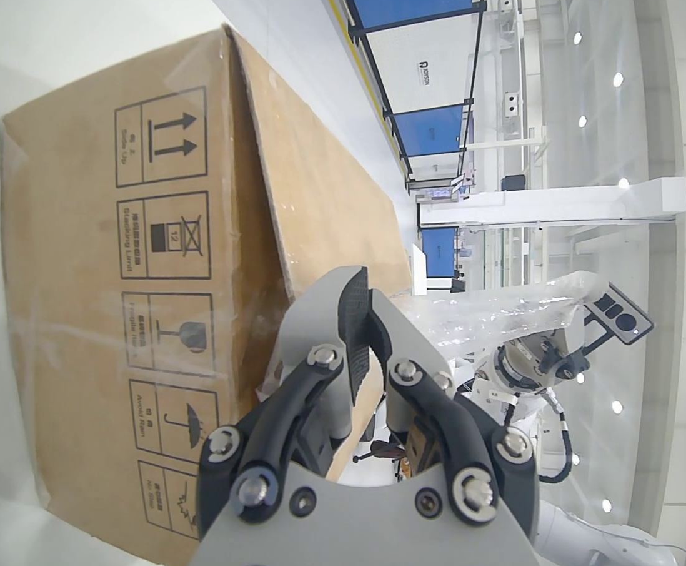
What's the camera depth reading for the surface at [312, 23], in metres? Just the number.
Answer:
1.92
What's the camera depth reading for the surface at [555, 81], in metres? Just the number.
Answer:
4.96
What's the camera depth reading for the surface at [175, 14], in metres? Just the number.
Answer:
0.27
